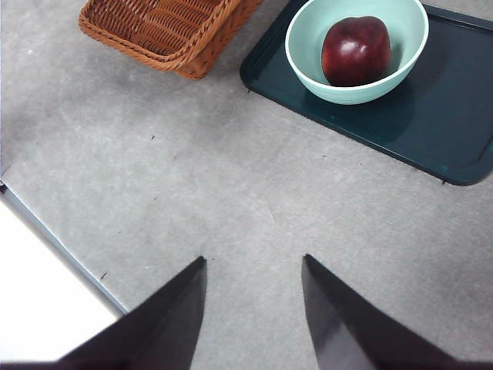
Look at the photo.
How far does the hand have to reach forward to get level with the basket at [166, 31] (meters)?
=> Around 0.383 m forward.
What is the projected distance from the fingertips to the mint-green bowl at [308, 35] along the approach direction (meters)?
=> Looks like 0.266 m.
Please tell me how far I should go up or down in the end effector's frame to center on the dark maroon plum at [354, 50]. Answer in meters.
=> The gripper should go 0.071 m up.
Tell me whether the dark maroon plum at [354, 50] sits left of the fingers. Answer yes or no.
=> No.
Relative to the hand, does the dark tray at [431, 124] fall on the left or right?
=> Easy: right.
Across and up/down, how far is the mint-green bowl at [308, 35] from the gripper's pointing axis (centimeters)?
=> Move 5.4 cm right and 8.4 cm up.
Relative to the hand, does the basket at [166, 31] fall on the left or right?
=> Pretty sure it's left.
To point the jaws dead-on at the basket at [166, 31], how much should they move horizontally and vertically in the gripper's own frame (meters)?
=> It's 0.111 m left and 0.092 m up.
